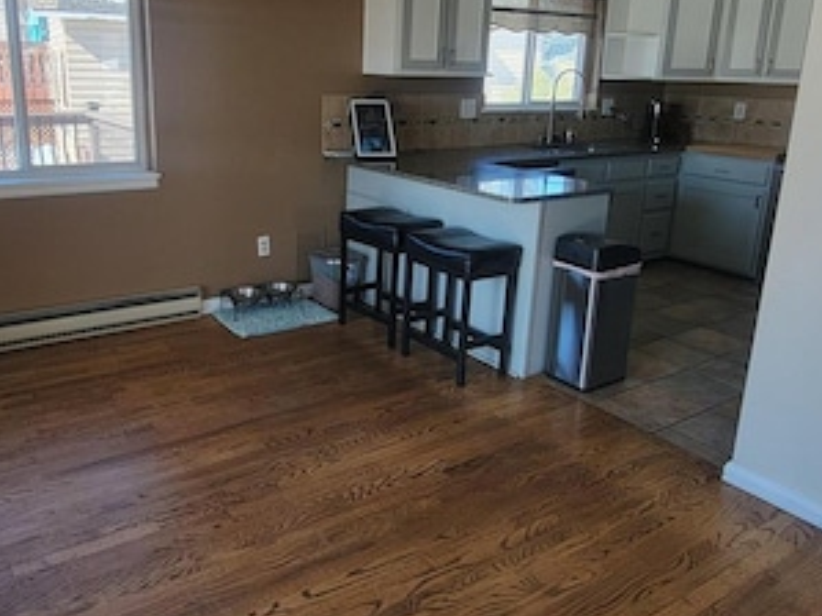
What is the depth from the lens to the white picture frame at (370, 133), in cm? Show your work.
Opposite edges: (373, 97), (373, 161)
True size across the view ≈ 38.6 cm
Apparent size = 161 − 97 = 64 px
Focal length ≈ 720 px
Distance from the camera = focal length × true size ÷ apparent size = 720 × 38.6 ÷ 64 = 434.2 cm
